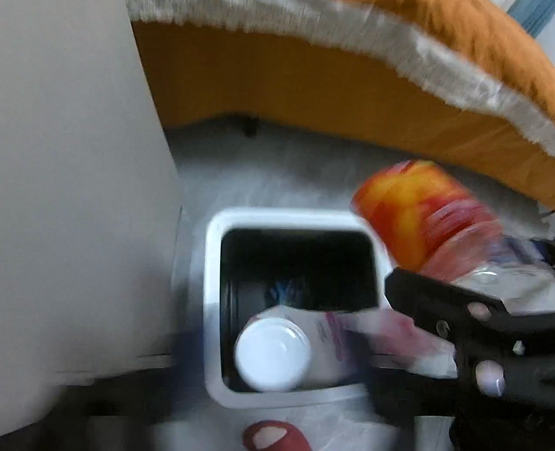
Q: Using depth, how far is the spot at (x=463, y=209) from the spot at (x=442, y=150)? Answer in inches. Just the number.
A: 22.7
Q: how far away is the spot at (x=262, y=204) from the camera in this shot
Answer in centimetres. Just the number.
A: 61.7
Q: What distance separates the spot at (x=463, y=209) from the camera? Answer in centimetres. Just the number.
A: 9.9
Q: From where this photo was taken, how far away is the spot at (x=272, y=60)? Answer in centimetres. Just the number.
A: 36.7
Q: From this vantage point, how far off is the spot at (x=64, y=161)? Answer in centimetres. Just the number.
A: 13.3
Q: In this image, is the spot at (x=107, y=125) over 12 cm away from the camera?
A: yes
